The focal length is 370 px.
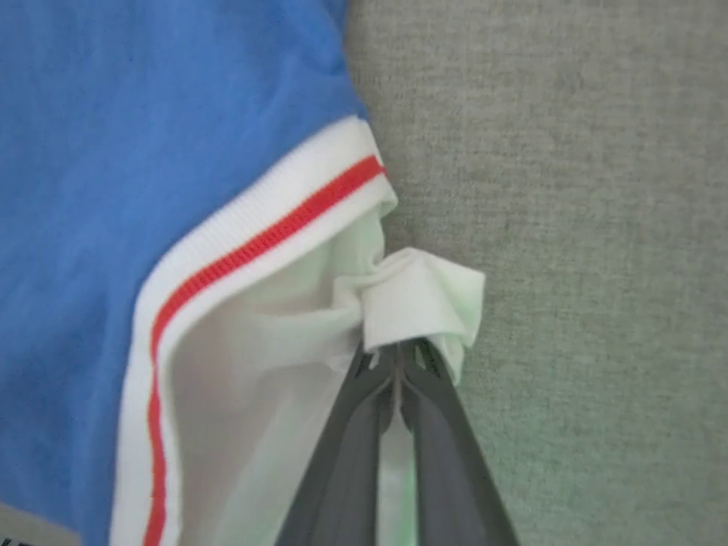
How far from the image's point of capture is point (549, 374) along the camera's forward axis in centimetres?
9.2

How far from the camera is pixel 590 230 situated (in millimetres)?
90

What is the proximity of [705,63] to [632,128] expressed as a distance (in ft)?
0.078

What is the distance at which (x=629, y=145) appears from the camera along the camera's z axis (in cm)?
8.7

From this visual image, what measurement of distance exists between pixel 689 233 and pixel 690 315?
2.1cm

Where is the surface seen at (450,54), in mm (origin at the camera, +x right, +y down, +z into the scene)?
(22, -55, 92)

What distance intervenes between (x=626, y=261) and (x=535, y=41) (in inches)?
2.35

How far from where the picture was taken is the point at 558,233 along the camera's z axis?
0.301 feet

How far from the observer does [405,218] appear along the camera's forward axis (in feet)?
0.320

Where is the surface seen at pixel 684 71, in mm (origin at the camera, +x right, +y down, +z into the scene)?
(79, -50, 83)

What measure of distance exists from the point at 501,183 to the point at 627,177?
0.031 m

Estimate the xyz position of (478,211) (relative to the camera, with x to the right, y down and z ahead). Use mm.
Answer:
(29, -16, 95)

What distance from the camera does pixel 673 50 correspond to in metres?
0.083

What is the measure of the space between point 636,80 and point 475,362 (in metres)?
0.082

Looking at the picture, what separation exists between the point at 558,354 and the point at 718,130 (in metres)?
0.068

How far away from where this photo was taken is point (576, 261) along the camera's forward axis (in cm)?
9.1

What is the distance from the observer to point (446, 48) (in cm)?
9.2

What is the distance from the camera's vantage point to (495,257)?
0.095 metres
